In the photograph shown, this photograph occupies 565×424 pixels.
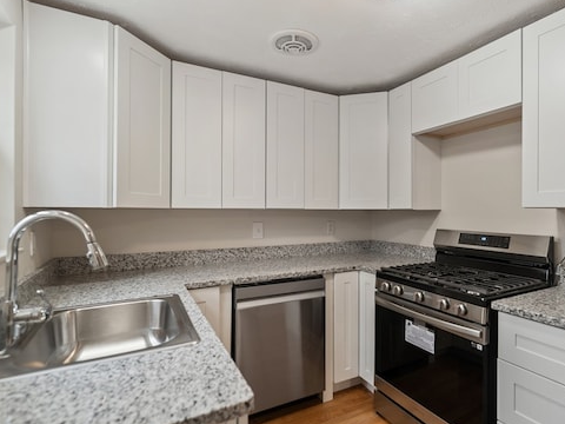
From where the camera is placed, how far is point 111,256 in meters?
2.24

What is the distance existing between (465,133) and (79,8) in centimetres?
237

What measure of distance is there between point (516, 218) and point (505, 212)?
78mm

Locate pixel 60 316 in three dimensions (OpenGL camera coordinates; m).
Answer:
(-0.84, -0.40, -1.36)

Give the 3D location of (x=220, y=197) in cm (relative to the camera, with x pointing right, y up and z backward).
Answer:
(-40, 10, -225)

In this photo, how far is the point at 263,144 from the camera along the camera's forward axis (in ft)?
7.73

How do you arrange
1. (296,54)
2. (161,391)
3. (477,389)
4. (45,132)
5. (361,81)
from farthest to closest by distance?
(361,81) → (296,54) → (45,132) → (477,389) → (161,391)

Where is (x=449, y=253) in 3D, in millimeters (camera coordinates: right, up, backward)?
(1170, -293, -2168)

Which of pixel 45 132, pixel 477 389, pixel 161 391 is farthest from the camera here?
pixel 45 132

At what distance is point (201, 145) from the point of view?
219cm

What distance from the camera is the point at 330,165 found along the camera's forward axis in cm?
255

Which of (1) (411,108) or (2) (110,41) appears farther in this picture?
(1) (411,108)

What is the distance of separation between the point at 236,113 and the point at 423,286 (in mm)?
1619

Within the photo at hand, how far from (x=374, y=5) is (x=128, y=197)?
5.11ft

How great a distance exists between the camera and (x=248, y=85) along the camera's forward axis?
2298 millimetres

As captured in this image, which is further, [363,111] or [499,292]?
[363,111]

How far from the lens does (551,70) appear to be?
140 cm

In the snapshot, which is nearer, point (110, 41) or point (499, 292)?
point (499, 292)

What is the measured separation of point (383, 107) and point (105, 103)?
1.83 meters

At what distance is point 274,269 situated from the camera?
2171 millimetres

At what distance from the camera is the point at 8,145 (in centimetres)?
149

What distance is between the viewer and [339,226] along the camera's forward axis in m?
2.93

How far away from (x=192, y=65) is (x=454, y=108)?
5.46 feet
